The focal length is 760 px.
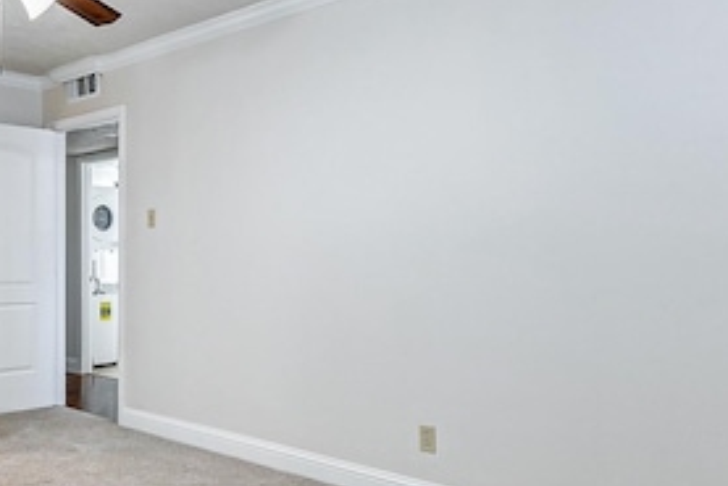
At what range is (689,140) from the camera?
2.93m

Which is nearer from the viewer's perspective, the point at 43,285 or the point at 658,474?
the point at 658,474

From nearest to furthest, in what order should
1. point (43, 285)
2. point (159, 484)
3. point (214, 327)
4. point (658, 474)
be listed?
point (658, 474)
point (159, 484)
point (214, 327)
point (43, 285)

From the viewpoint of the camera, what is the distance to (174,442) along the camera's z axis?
4.30 metres

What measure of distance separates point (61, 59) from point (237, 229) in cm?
183

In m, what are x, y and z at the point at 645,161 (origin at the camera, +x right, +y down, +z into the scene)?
(0.94, -0.28, 3.01)

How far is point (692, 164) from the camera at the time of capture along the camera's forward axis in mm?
2926

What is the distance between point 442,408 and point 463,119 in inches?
48.5

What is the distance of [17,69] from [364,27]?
2709mm

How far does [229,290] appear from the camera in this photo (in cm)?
415

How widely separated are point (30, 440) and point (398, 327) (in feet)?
7.41

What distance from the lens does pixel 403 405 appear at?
3534mm

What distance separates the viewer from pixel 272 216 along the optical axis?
3.98m

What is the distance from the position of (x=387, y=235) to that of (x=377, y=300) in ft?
1.01

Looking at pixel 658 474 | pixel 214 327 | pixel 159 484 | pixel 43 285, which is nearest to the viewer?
pixel 658 474

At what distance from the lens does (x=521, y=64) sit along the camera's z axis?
3.26m

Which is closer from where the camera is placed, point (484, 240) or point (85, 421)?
point (484, 240)

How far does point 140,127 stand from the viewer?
180 inches

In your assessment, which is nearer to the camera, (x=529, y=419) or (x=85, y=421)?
(x=529, y=419)

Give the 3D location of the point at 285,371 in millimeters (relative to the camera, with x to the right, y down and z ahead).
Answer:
(-425, 664, 3916)

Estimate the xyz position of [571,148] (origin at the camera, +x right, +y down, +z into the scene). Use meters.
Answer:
(0.73, -0.35, 3.16)

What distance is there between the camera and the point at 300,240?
3863 millimetres

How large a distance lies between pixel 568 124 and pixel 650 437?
3.82 ft
